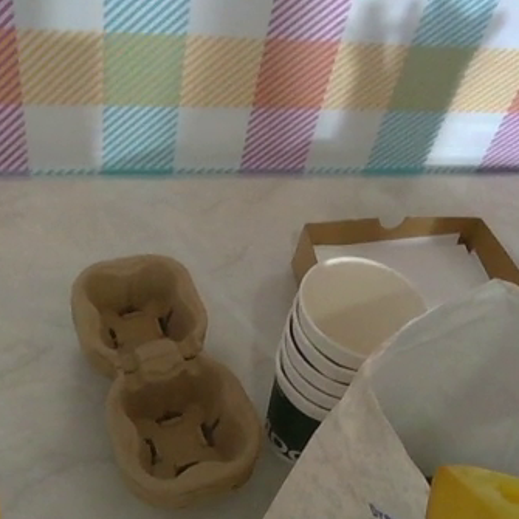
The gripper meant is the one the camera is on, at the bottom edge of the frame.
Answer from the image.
How far must I translate sideways so my jaws align with the brown cup carrier at pixel (182, 422)?
Left by 0.8 inches.
How much does the wrist need to advance for the fingertips to be even with the brown cup carrier at pixel (182, 422)?
12.5 inches.
